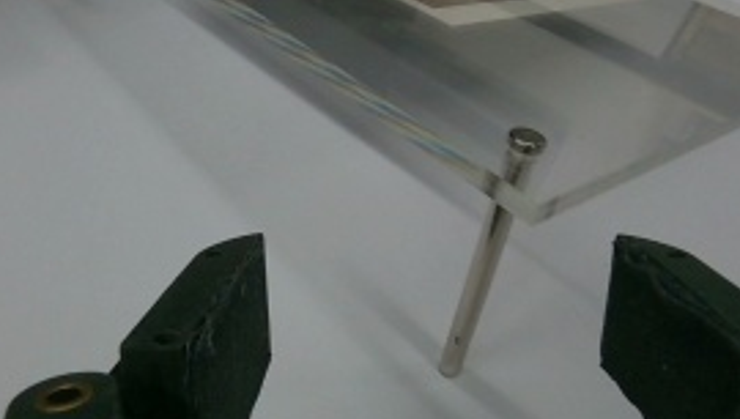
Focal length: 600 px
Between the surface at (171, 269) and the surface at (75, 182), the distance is 0.060 m.
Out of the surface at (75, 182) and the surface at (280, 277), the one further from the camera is the surface at (75, 182).
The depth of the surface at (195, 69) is 0.267 m.
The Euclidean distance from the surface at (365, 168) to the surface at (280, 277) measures 0.056 m.
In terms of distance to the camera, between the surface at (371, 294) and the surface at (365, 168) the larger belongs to the surface at (365, 168).
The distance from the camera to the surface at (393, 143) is 0.225 m.
